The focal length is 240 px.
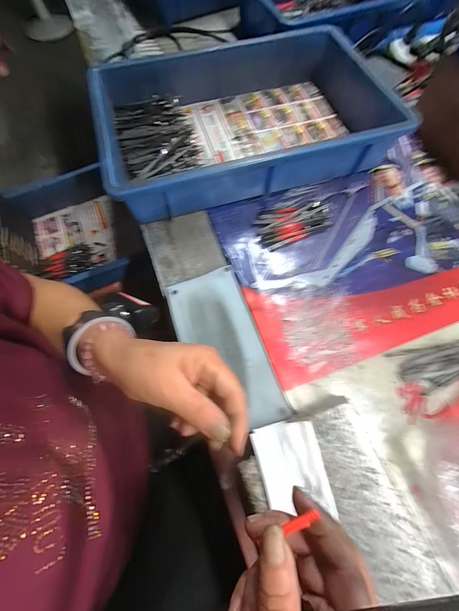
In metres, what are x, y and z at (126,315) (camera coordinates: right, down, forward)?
(-0.118, 0.011, 0.274)

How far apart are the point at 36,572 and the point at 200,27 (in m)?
1.012

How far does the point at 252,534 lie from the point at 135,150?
48.7 centimetres

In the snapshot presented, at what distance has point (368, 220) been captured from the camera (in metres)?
0.367

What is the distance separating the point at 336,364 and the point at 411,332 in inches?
4.25

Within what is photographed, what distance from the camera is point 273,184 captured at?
0.360 meters

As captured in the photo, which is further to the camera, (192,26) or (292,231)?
(192,26)

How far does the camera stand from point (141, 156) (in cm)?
37.7

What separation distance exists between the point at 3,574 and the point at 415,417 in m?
0.375

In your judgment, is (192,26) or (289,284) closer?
(289,284)

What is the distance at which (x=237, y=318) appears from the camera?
0.984 ft

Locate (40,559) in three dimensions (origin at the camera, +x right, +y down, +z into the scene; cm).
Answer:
(-13.4, 18.0, 17.0)

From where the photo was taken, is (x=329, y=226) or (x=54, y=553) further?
(x=329, y=226)

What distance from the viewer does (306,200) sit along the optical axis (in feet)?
1.259

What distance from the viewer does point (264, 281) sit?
32.8 centimetres

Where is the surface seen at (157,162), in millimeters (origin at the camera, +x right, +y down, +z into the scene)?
(-110, -219, 366)

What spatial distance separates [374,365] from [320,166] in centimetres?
28.9

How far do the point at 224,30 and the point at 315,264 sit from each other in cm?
72.1

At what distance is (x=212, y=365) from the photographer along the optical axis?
0.642 feet

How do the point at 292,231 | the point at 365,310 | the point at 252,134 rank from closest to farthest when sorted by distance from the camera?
the point at 365,310 < the point at 292,231 < the point at 252,134

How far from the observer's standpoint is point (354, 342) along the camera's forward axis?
29.6 centimetres

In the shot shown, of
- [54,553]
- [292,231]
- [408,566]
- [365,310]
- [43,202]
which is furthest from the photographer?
[43,202]

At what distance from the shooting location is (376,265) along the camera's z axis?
33.9cm
